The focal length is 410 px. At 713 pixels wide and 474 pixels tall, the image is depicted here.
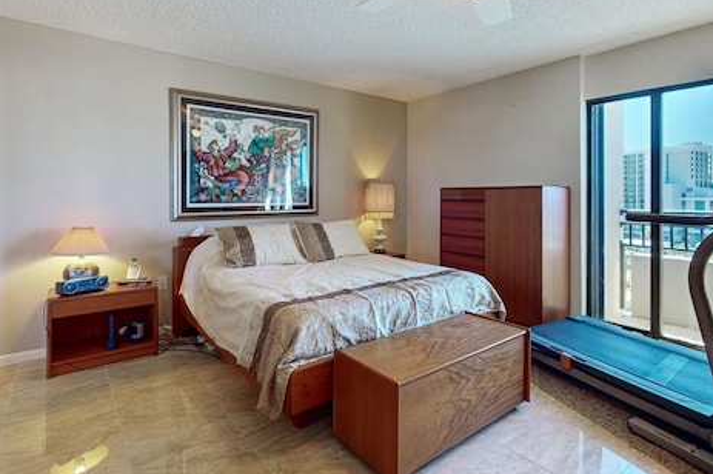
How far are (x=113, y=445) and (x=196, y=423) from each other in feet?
1.31

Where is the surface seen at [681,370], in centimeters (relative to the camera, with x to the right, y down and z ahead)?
(195, 81, 245)

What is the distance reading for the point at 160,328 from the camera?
3.49m

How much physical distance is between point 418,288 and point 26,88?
3.14 m

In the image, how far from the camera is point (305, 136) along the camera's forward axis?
14.3ft

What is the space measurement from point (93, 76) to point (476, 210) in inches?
135

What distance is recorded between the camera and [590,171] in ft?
12.4

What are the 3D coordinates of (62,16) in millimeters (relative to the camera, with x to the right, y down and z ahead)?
(-2065, -1538, 2867)

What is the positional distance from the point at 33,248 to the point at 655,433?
4.13 metres

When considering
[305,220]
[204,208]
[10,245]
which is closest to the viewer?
[10,245]

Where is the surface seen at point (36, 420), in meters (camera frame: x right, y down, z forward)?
(-1.78, 1.02, 2.13)

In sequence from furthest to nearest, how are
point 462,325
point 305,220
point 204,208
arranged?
point 305,220 > point 204,208 > point 462,325

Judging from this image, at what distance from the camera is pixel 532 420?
7.38 feet

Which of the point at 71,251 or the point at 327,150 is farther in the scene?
the point at 327,150

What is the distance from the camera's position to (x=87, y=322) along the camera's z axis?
124 inches

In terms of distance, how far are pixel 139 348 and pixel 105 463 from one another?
1.38m

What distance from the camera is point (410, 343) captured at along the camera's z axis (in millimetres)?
2080

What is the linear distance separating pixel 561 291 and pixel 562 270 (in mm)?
194

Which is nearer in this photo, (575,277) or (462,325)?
(462,325)

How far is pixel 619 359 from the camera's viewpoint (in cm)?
262

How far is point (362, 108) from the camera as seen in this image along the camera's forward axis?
16.0 feet

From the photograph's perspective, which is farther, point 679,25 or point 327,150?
point 327,150

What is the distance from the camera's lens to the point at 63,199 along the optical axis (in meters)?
3.06
